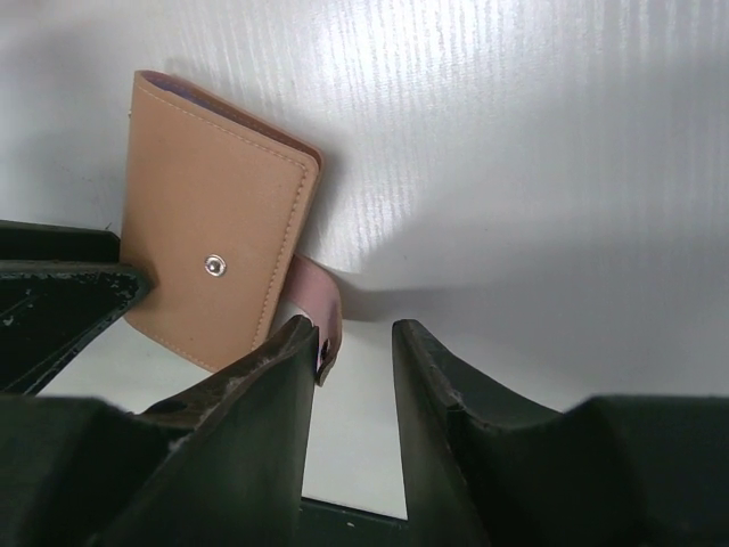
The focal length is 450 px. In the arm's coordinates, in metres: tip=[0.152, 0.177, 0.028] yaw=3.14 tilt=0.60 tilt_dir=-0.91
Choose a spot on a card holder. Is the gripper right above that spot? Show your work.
Card holder: pixel (221, 182)
Spot straight below the gripper: (379, 301)
Offset right in the image ≈ -0.048 m
Offset up in the image ≈ 0.045 m
Image right, in the arm's axes = (cos(yaw), sin(yaw)) = (cos(3.14), sin(3.14)) = (-1.000, 0.002)
Image up, in the arm's axes = (-sin(yaw), cos(yaw)) = (-0.002, -1.000)
Move = offset right × image right + offset up × image up = -0.048 × (-1.000, 0.002) + 0.045 × (-0.002, -1.000) = (0.048, -0.045) m
Target = tip + move = (0.152, 0.177) + (0.048, -0.045) = (0.200, 0.132) m
Distance to move = √(0.048² + (-0.045)²) = 0.066 m
Lined up (within 0.02 m)? 0.066 ≥ 0.02, so no
